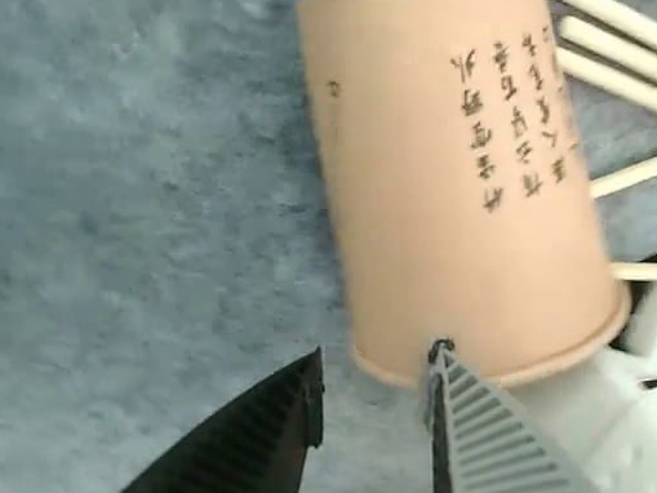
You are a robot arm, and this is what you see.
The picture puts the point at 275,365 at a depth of 20.4 centimeters.
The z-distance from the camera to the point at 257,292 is 19.0 centimeters.
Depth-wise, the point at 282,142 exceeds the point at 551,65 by 3.8 centimeters.
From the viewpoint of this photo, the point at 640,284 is 19.7 centimeters away.
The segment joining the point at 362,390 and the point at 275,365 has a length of 3.4 centimeters.
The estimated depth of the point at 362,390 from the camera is 21.2 centimeters.
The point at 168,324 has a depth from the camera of 19.4 centimeters.
